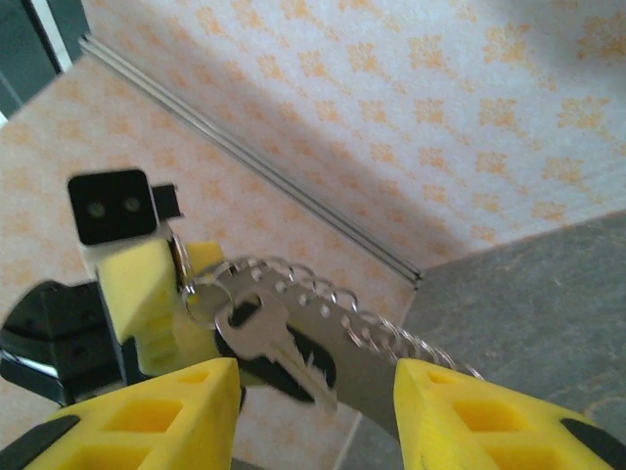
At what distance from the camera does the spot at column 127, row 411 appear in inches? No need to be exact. 3
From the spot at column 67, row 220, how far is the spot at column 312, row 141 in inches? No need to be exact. 20
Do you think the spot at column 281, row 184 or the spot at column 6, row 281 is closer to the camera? spot at column 6, row 281
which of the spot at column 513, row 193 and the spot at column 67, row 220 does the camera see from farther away spot at column 67, row 220
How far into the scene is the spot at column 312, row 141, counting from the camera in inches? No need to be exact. 30
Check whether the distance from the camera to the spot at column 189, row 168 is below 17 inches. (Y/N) N
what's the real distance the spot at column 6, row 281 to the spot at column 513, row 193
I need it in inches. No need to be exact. 36
